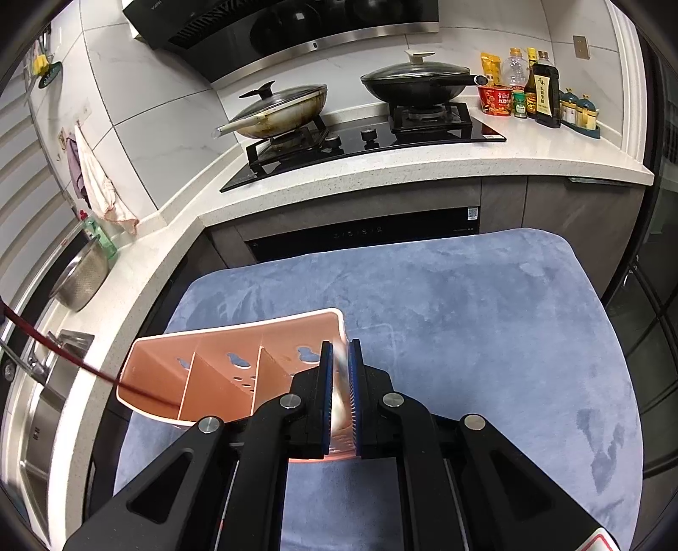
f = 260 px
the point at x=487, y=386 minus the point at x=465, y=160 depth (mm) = -217
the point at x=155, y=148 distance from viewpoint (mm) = 560
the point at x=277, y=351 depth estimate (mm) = 171
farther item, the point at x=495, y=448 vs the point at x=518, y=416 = point at x=518, y=416
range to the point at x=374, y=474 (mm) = 190
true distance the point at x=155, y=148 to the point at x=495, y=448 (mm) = 903
